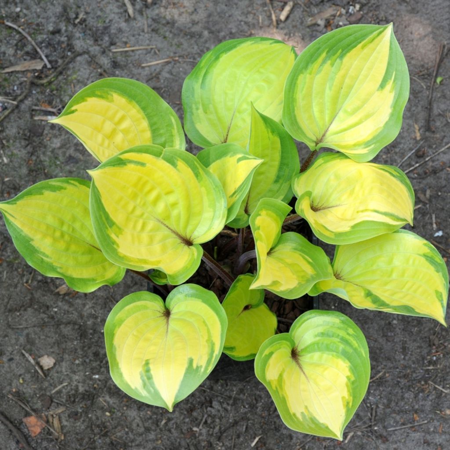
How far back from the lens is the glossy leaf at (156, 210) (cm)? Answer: 52.4 cm
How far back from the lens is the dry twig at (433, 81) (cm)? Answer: 78.7 cm
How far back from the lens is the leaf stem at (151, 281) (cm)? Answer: 62.3 cm
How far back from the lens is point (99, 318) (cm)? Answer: 74.9 cm
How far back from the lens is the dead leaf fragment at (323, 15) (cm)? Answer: 80.0 cm
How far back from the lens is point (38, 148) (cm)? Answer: 78.1 cm
